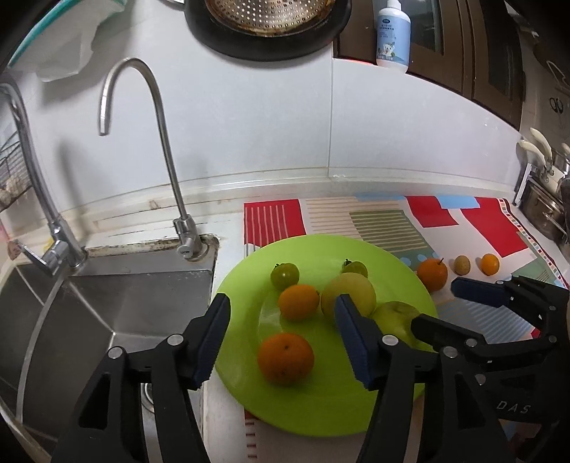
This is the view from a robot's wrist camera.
The orange @ (286, 359) and the point at (317, 119) differ in depth, and the closer of them is the orange @ (286, 359).
The distance from the camera to the sink @ (107, 303) exceeds that to the point at (409, 281) by 9.9 centimeters.
The point at (259, 61) lies at roughly 22.3 centimeters from the camera.
Comparing the point at (190, 248) and the point at (244, 156), the more distant object is the point at (244, 156).
Seen from the camera, the point at (445, 372) lies at a depth of 5.1 centimeters.
The Euclidean distance from the orange @ (286, 359) to the sink @ (107, 303) measures 38.0 centimeters.
